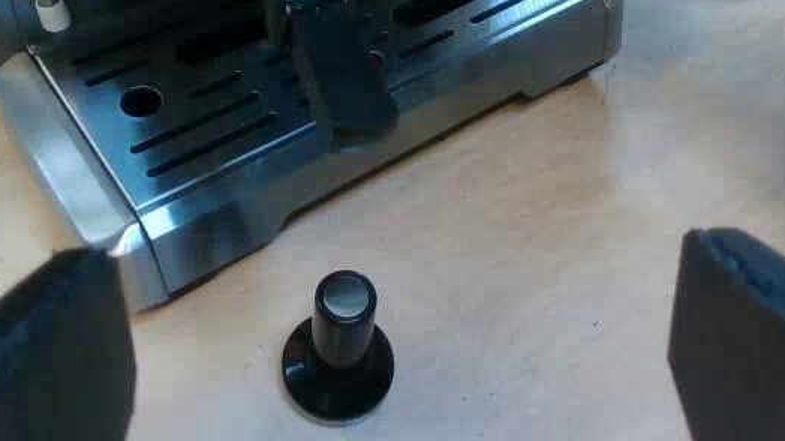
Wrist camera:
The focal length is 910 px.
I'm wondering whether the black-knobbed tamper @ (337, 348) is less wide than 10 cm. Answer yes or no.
Yes.
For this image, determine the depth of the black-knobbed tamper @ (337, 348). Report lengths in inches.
Approximately 14.4 in.
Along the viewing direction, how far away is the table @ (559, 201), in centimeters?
Approximately 47.8 cm.
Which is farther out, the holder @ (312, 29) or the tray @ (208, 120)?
The tray.
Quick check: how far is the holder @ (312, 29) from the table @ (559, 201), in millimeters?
Approximately 248 mm.
